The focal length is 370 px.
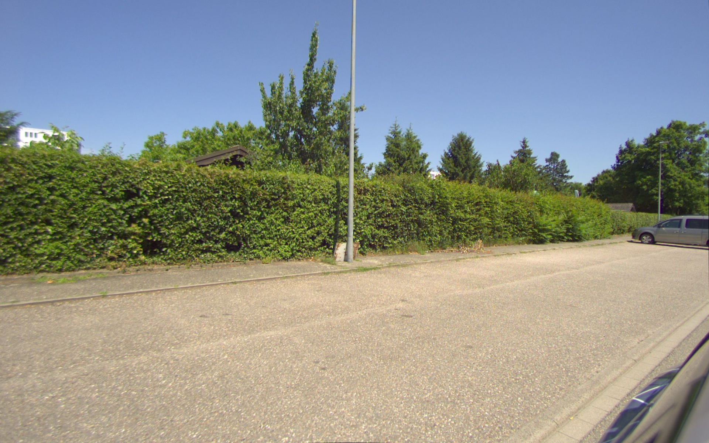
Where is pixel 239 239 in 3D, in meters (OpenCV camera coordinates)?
(-2.57, 0.49, 8.54)

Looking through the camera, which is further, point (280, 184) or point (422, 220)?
point (422, 220)

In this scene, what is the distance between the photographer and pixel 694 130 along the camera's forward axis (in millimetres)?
49390

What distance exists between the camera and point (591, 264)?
1147 cm

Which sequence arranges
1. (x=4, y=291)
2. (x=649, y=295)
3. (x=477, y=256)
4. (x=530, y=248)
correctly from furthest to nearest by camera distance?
1. (x=530, y=248)
2. (x=477, y=256)
3. (x=649, y=295)
4. (x=4, y=291)

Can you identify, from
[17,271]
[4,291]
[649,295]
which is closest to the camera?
[4,291]

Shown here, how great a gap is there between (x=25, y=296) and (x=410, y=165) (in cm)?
3393

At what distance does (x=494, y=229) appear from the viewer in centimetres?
1547

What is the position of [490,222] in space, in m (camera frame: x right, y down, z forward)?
(5.78, 0.22, 15.10)

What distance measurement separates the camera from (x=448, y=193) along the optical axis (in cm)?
1320

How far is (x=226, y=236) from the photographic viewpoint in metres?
8.33

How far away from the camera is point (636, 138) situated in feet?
177

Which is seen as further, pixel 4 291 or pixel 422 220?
pixel 422 220

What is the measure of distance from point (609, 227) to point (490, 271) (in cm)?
1979

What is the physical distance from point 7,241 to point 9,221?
0.35m

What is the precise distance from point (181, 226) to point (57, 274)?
7.16 ft

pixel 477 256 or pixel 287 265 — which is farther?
pixel 477 256

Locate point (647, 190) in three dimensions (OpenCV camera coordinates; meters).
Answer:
(40.71, -3.50, 50.07)

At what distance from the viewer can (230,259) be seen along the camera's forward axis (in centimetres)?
836

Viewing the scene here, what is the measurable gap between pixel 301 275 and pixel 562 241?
1660cm

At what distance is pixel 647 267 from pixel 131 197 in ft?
46.9

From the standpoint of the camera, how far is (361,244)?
10.9 meters

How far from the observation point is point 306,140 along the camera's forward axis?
12310 millimetres
